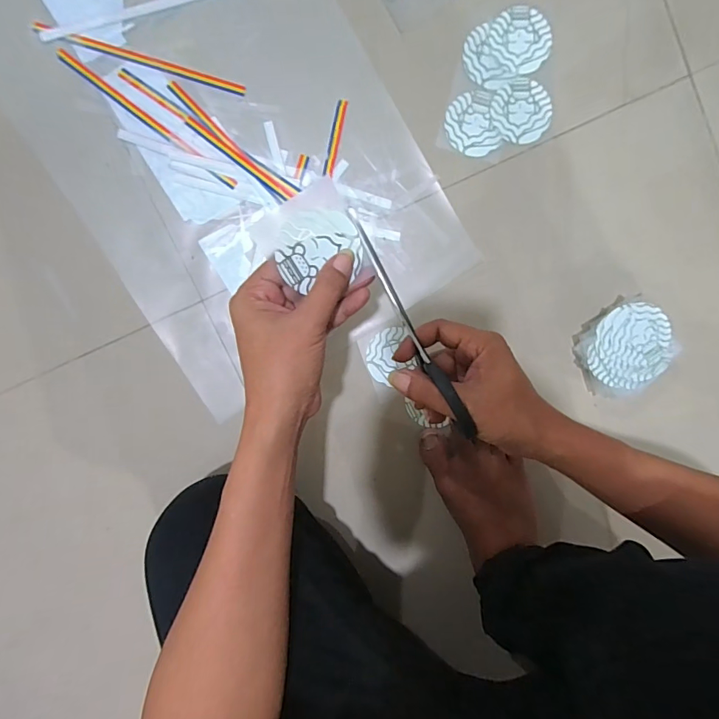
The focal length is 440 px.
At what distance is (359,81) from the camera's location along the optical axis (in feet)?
1.558

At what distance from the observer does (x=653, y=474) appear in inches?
13.05

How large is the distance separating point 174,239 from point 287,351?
0.263 meters

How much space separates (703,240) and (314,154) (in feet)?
1.479

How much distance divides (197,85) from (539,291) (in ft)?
1.438

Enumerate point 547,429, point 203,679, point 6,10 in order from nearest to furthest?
point 203,679
point 547,429
point 6,10

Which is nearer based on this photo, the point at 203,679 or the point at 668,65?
the point at 203,679

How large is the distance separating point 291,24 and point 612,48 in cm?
34.9

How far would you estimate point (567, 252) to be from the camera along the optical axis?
20.05 inches

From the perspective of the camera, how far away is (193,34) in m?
0.466

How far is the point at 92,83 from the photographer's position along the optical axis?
18.32 inches

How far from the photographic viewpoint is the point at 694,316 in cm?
51.9

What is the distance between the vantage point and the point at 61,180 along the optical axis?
1.544 ft

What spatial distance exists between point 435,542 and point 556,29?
0.588 meters

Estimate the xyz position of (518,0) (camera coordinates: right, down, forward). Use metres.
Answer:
(0.170, -0.385, 0.473)

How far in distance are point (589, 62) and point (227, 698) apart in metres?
0.672

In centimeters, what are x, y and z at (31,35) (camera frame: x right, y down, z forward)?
(-33.7, -33.3, 45.4)

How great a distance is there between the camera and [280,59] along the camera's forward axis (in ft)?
1.551

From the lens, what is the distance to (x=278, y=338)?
319mm

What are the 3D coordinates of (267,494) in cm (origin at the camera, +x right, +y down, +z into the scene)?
(-6.7, 9.8, 32.1)

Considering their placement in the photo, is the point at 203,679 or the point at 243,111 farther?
the point at 243,111

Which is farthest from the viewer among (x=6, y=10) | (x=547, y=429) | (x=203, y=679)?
(x=6, y=10)

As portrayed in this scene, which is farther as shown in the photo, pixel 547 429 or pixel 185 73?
pixel 185 73
